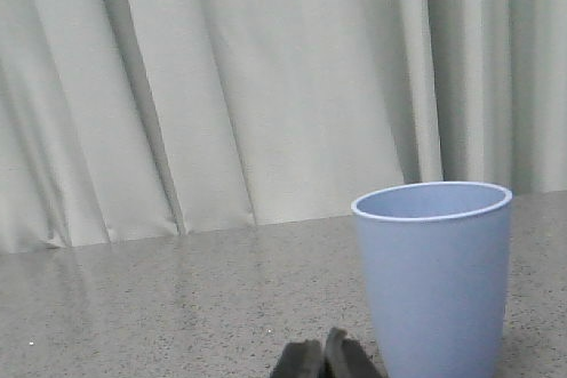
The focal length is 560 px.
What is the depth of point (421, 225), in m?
0.245
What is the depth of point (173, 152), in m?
0.642
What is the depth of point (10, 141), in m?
0.651
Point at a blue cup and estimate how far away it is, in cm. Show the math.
Location: (433, 291)
Edge pixels: (367, 295), (506, 295)
Span in pixels = 506 - 367 = 139 px
Real span ≈ 6.8 cm
Distance = focal length × real span / span in pixels = 560 × 6.8 / 139 = 27.4 cm
